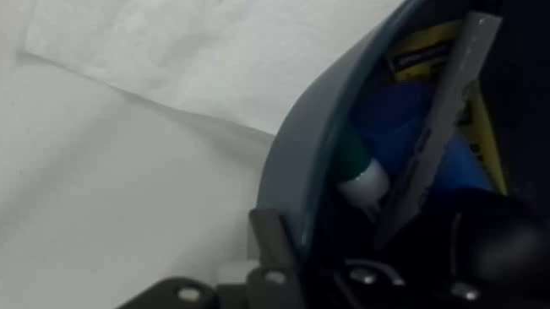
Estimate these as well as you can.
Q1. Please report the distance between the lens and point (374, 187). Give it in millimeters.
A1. 183 mm

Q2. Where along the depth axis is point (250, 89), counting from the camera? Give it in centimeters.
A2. 28 cm

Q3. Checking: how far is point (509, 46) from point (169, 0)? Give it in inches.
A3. 5 in

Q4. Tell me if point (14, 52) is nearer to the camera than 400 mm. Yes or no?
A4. yes

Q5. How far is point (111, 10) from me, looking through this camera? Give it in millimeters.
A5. 243 mm

